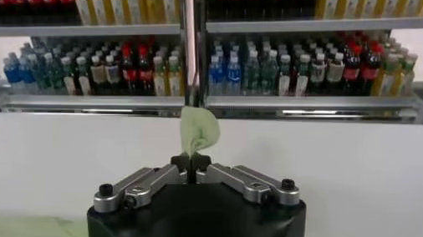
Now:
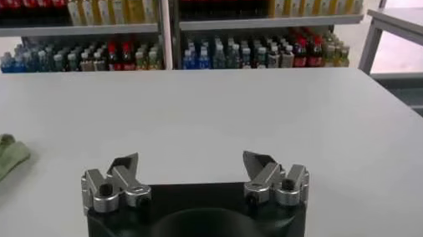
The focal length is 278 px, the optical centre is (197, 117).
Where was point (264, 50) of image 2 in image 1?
[307, 58]
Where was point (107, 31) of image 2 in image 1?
[121, 32]
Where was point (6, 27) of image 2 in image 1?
[8, 25]
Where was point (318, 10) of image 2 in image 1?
[381, 10]
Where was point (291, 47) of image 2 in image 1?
[341, 56]
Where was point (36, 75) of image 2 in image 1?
[4, 118]
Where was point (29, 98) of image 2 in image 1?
out of view
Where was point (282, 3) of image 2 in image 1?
[335, 1]
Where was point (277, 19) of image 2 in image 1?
[326, 21]
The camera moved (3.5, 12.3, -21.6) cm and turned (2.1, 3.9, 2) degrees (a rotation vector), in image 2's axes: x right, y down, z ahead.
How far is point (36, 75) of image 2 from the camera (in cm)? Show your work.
Match in image 1: (4, 118)
Lens distortion: small
With the camera's turn undone = (4, 118) rotated by (-2.1, -3.9, -2) degrees = (-25, 136)
Disparity in x = -25 - 36 = -61 px
Pixels from centre = -25 - 197 = -222 px
Depth = (focal length · move right - pixels from centre · move ahead) / disparity = (278 · 3.5 - (-222) · (-21.6)) / (-61) = (973 - 4795.2) / (-61) = -3822.2 / (-61) = 62.7 cm
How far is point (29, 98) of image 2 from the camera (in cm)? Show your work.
Match in image 1: out of view, so can't triangulate
Depth by eye ≈ 53.0 cm
